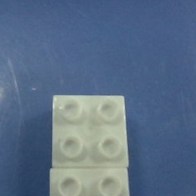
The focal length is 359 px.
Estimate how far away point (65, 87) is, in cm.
18.2
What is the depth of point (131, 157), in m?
0.170
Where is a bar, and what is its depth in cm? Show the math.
Pixel: (89, 167)
Endpoints: (49, 174), (127, 174)
Apparent span = 127 − 49 = 78 px
Actual span ≈ 3.2 cm
Depth = focal length × actual span / apparent span = 359 × 3.2 / 78 = 14.7 cm
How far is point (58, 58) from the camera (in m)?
0.188
